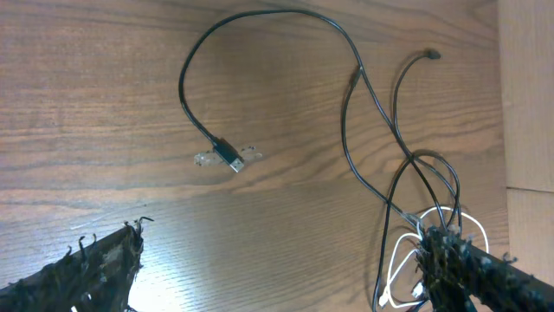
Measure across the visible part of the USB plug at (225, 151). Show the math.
Real size ≈ 4.4 cm
Endpoints: (216, 141), (241, 168)
Apparent size = √((241 − 216)² + (168 − 141)²) = 37 px
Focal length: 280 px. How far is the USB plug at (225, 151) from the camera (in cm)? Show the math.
Distance from the camera = focal length × real size / apparent size = 280 × 4.4 / 37 = 33.3 cm
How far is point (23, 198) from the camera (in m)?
0.271
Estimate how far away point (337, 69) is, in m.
0.390
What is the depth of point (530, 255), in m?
0.493
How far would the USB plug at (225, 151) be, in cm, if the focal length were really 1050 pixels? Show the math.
Distance from the camera = focal length × real size / apparent size = 1050 × 4.4 / 37 = 124.9 cm
